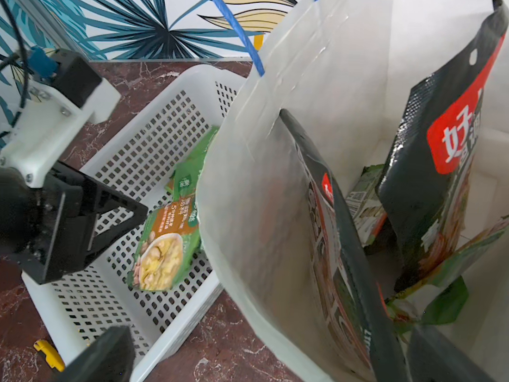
Question: Along the image's horizontal, which way should someone push the dark packet at pixel (425,181) to move it toward the green packet at pixel (169,239), left or right?
a: left b: right
Answer: a

Question: Which way should the wrist camera pan, left or right, to push the basket at pixel (88,302) out of the image soonest?
a: left b: right
Answer: b

Question: Were the dark packet at pixel (425,181) swapped with the green packet at pixel (169,239), would the dark packet at pixel (425,181) move toward the right side of the frame?
a: yes b: no
Answer: b

Question: A rangefinder aimed at the dark packet at pixel (425,181) accidentally measured the green packet at pixel (169,239) instead. Is the resulting reading for the dark packet at pixel (425,181) too low or too high?
a: too low b: too high
Answer: b

